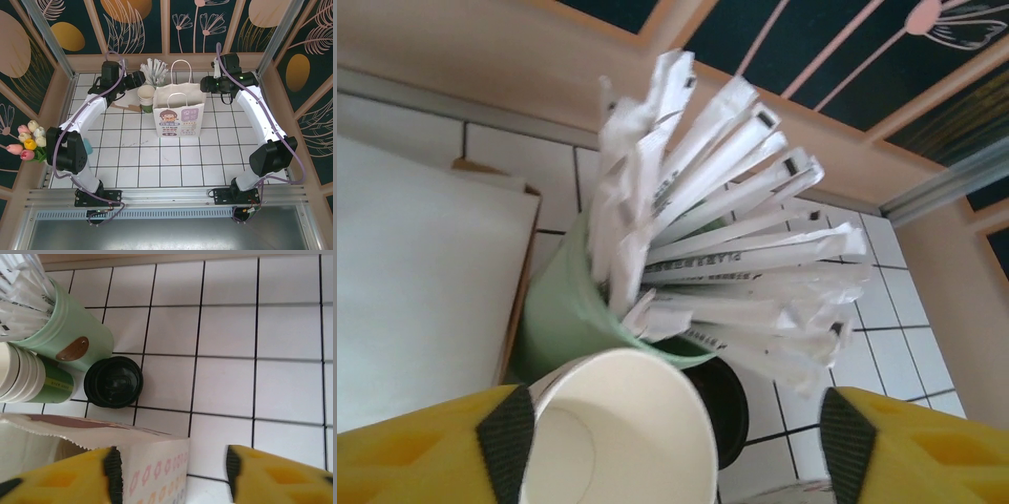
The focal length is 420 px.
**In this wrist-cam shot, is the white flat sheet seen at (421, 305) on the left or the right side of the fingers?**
left

